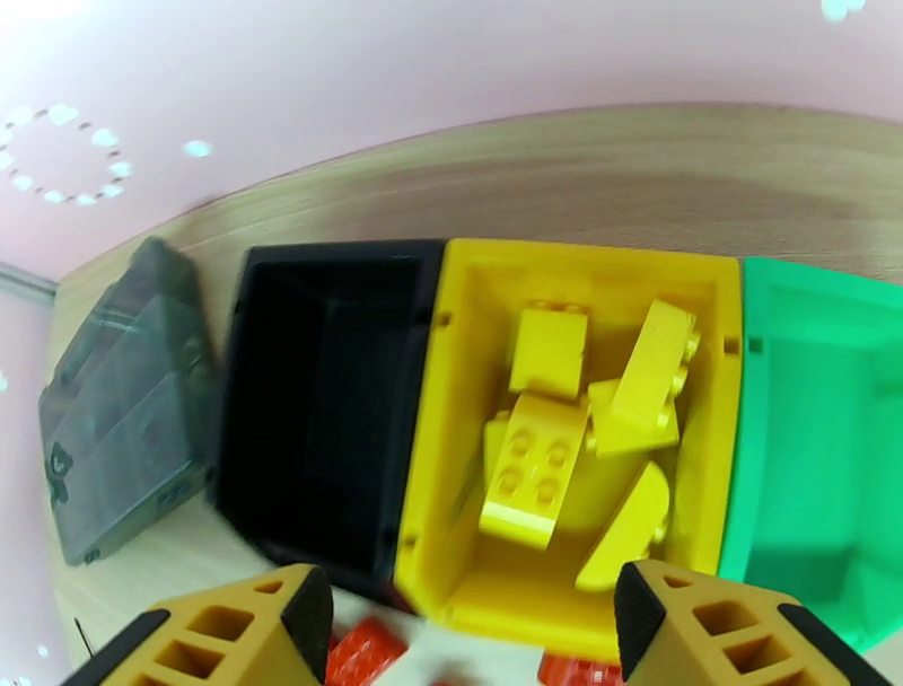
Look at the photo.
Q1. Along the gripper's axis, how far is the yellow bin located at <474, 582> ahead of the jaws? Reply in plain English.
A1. The yellow bin is 8.6 centimetres ahead.

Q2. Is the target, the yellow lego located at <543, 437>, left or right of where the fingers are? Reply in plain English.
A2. The answer is right.

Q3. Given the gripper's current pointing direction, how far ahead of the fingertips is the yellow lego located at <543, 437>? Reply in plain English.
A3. Something like 9.9 centimetres.

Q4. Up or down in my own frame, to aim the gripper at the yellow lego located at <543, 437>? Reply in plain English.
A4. Move down.

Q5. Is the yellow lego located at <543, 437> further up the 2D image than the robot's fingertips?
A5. Yes.

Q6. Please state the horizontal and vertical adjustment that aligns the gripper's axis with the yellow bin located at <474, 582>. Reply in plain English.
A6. Shift 0.2 centimetres to the right and 11.9 centimetres down.

